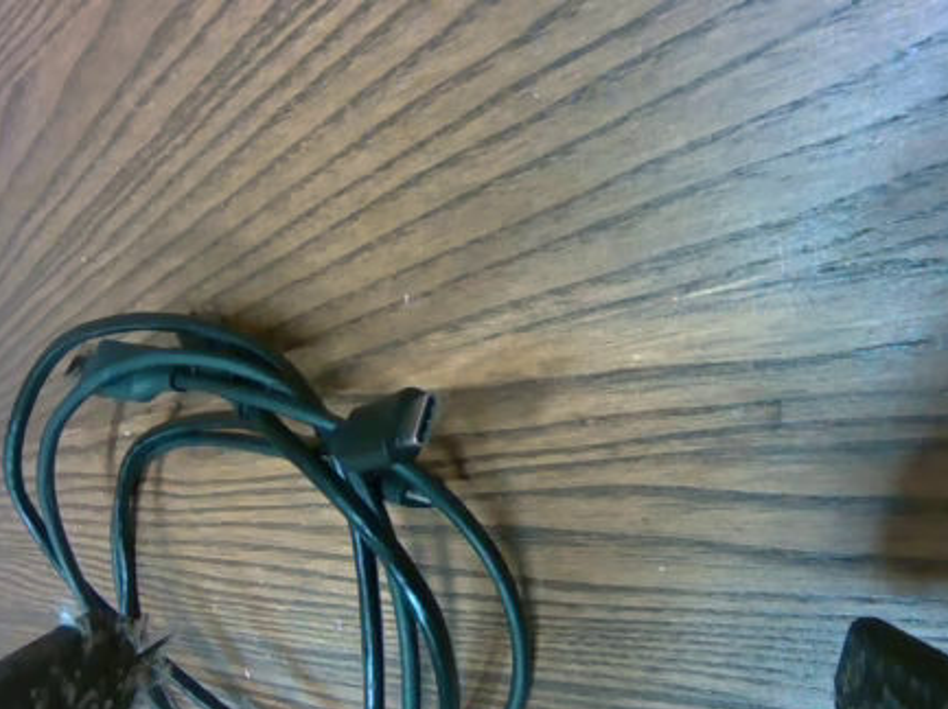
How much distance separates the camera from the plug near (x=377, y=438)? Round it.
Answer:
0.14 m
